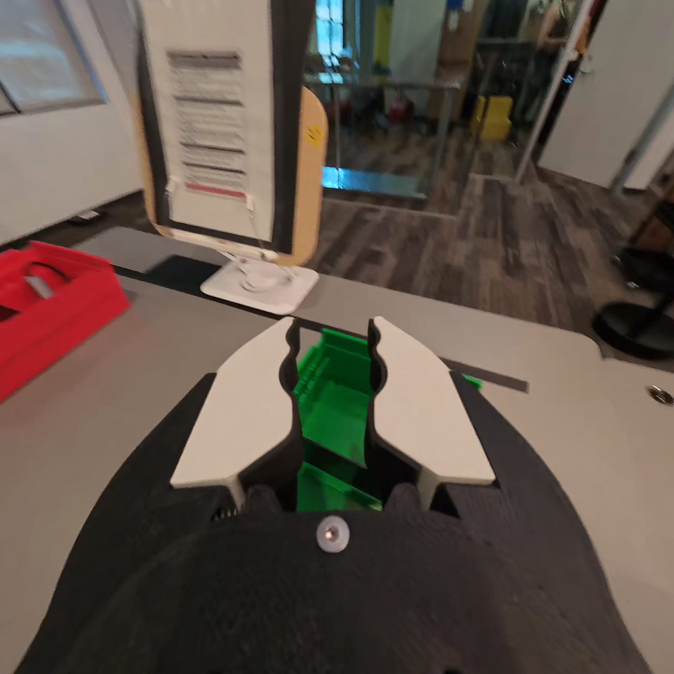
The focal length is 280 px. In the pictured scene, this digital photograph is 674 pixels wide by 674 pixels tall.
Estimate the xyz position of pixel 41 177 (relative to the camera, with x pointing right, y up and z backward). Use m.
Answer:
(-2.373, 1.285, -2.272)

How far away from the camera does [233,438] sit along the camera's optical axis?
72 millimetres

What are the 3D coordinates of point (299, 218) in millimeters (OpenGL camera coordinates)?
(-56, 181, -431)

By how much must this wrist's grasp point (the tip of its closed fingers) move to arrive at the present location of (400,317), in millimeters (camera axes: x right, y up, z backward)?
(128, 33, -418)

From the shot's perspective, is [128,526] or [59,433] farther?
[59,433]

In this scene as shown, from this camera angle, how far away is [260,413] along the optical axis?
79mm

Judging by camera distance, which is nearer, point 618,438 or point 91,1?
point 618,438

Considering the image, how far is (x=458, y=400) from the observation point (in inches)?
3.28

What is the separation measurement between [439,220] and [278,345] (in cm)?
278.7

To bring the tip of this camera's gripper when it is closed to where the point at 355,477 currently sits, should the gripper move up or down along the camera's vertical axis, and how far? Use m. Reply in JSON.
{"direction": "down", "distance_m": 0.161}

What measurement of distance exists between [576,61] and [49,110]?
16.902 ft

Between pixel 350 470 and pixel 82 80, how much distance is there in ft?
12.518

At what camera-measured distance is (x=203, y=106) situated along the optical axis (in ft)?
1.349

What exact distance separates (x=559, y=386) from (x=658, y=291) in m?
2.139

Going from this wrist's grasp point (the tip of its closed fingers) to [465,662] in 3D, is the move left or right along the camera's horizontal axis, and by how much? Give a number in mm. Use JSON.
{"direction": "right", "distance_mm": 18}

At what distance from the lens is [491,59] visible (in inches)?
166.38

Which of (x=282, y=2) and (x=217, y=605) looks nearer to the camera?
(x=217, y=605)

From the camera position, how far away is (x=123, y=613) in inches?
1.63

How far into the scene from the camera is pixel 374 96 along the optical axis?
4.800 m

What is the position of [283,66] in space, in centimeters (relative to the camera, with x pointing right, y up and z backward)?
(-6.7, 33.8, -35.4)

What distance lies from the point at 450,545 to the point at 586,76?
15.584ft

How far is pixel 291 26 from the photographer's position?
13.40 inches

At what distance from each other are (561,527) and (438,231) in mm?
2623

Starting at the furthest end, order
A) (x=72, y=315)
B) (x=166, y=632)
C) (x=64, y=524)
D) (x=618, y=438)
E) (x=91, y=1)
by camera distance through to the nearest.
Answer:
1. (x=91, y=1)
2. (x=72, y=315)
3. (x=618, y=438)
4. (x=64, y=524)
5. (x=166, y=632)

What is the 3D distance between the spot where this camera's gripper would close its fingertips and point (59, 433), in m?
0.482

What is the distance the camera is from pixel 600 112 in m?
2.909

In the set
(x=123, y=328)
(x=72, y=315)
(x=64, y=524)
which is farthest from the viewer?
(x=123, y=328)
